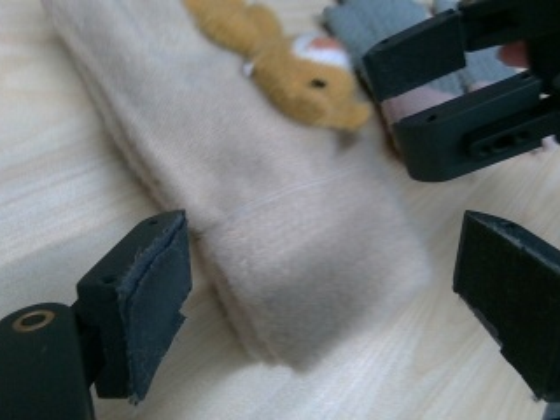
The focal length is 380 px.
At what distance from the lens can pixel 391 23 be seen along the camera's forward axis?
0.27 meters

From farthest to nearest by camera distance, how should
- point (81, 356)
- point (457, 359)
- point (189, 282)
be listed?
point (457, 359)
point (189, 282)
point (81, 356)

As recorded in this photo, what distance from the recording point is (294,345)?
0.12m

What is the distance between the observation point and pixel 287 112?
13.9 centimetres

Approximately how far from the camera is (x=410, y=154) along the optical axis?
0.12m

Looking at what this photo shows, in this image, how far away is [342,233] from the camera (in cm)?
13.4

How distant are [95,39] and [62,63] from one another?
0.100 feet

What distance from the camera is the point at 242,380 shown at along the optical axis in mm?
132

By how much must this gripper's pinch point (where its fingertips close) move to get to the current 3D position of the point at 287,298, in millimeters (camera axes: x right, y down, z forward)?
(-10, 20, 6)

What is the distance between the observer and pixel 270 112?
5.45 inches

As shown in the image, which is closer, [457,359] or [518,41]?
[518,41]

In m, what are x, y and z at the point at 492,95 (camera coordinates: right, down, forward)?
(0.059, -0.032, 0.103)

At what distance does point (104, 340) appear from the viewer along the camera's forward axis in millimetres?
66

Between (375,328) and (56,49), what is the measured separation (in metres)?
0.17

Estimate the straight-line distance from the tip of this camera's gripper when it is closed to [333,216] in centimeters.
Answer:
2.4

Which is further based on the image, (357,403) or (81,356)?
(357,403)

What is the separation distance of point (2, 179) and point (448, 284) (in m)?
0.20

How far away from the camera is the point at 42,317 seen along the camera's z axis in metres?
0.06

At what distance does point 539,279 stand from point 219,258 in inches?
3.24

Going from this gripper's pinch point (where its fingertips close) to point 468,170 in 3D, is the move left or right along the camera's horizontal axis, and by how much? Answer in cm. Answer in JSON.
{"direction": "right", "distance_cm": 4.6}

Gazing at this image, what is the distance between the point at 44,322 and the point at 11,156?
0.303 ft

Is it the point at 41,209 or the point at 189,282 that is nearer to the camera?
the point at 189,282

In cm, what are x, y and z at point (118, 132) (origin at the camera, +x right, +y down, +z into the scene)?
(-5.6, -2.7, 13.2)

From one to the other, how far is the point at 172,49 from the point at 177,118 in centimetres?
2.3

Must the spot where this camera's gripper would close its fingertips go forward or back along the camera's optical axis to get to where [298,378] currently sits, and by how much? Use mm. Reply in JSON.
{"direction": "forward", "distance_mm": 27}

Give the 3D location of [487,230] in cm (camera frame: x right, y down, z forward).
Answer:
(4.8, 0.5, 8.6)

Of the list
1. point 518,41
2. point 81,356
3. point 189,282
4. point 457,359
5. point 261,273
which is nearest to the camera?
point 81,356
